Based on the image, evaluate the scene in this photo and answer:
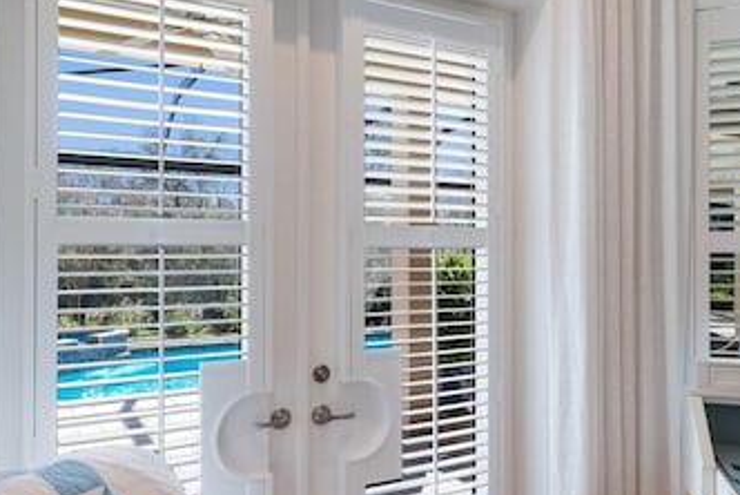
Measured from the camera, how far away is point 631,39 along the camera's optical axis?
88.7 inches

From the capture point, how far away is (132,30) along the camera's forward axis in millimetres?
1711

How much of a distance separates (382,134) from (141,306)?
877 millimetres

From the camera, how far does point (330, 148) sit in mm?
2013

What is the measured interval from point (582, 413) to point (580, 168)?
2.61ft

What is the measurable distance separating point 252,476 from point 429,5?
1.54 m

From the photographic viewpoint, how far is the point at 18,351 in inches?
61.7

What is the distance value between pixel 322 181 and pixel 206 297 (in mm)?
485

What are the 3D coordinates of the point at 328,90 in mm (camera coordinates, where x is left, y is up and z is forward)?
(121, 467, 2016)

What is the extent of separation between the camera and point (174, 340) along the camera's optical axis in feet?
5.73

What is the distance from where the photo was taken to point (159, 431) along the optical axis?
68.0 inches

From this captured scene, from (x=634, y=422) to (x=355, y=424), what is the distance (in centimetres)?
95

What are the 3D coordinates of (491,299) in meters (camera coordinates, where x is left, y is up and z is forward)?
(-0.42, -0.18, 2.30)

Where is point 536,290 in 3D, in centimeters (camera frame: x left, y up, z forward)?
(-57, -15, 230)

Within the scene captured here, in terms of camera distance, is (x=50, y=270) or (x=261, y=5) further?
(x=261, y=5)

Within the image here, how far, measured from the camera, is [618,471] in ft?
7.32

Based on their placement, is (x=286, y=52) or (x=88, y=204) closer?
(x=88, y=204)

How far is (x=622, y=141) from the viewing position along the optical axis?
224 centimetres

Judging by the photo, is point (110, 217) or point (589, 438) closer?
point (110, 217)

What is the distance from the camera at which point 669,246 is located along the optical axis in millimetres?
2249

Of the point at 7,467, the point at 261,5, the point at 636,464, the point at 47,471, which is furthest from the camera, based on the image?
the point at 636,464

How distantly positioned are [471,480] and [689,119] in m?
1.42

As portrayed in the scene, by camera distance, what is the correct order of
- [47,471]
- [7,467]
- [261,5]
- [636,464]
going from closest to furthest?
[47,471] < [7,467] < [261,5] < [636,464]
